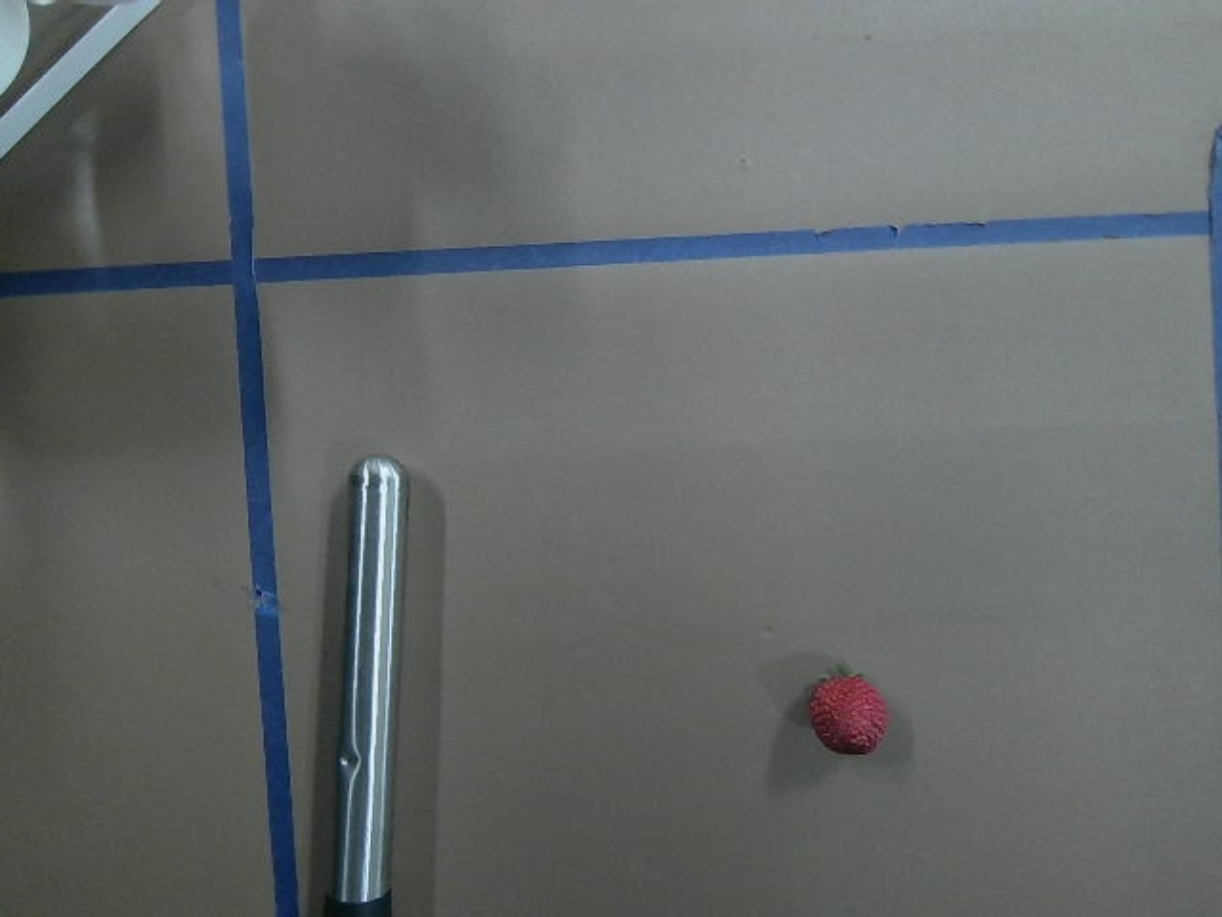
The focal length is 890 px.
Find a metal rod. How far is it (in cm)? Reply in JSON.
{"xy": [379, 478], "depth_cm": 34.5}
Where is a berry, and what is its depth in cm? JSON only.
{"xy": [846, 707], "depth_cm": 34.2}
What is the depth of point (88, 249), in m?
0.359
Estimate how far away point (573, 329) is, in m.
0.361
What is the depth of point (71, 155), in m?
0.357
